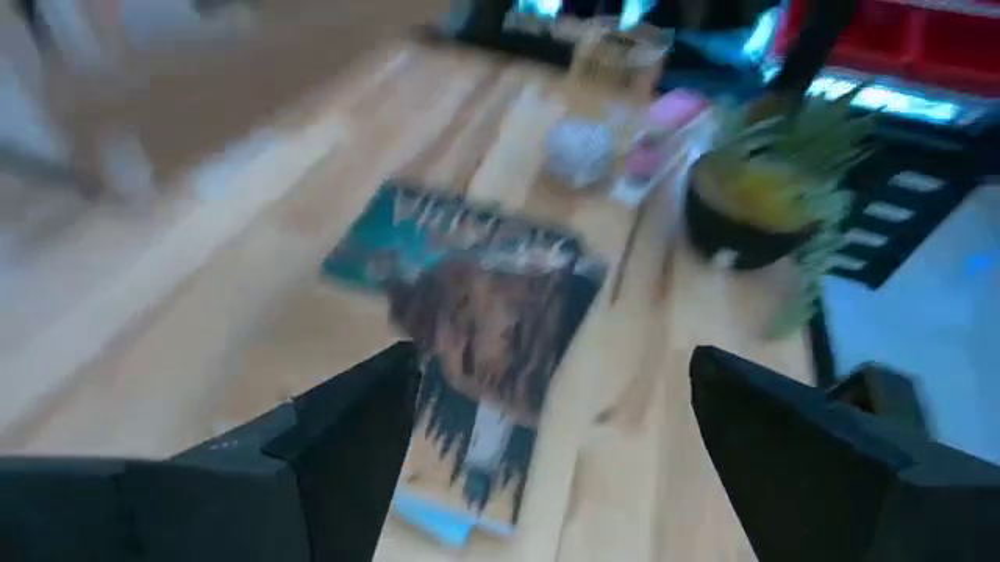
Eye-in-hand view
Q1. To withdraw sideways from the Yellowstone book, should the gripper move to the left or to the right?
A1. Right.

Q2. Is the Yellowstone book found to the left or right of the black pot at column 721, row 236 in this wrist-cam image?
A2. Left.

Q3. Horizontally in the image, which side of the gripper is the plant on?
A3. Right.

Q4. If the robot picked up the Yellowstone book and carried it over to the plant, would it move up or down in the image?
A4. Up.

